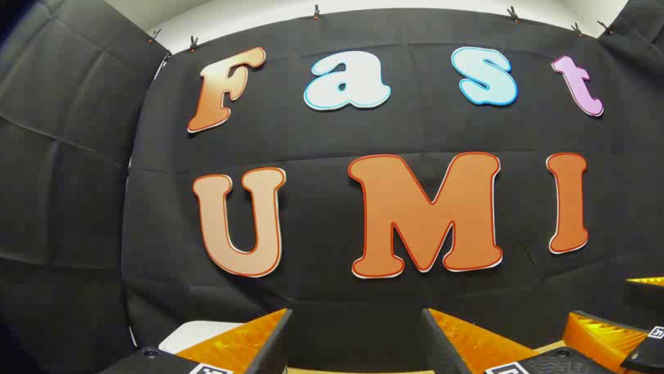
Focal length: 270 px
Checking: how far is the spot at pixel x=213, y=207 from the spot at pixel x=280, y=106? In mm, please. A rough figure will do. Format: JSON
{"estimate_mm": 405}
Checking: how far is the spot at pixel x=290, y=172 from the spot at pixel x=478, y=212? In mm, please. A rough figure will do. Format: JSON
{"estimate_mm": 498}
Checking: how far is the spot at pixel x=421, y=42 from the spot at pixel x=479, y=231? In mm, please. A rough figure will do. Format: JSON
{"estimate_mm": 674}
The spot at pixel x=421, y=42 closer than 1200mm to the lens? Format: JSON
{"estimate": true}
How far away does the spot at pixel x=290, y=172 sit from the point where this was shot? In mm, please. A rough figure will do. Format: JSON
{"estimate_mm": 700}
Quick one: depth of the spot at pixel x=294, y=277? In mm, please. A rough figure will do. Format: JSON
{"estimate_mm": 642}
Which object has the greater depth, the spot at pixel x=280, y=106 or the spot at pixel x=479, y=231? Format: JSON
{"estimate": "spot at pixel x=280, y=106"}
How far away from the viewer does the spot at pixel x=213, y=207 sit? In mm, please. A rough figure will do. Format: JSON
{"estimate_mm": 748}
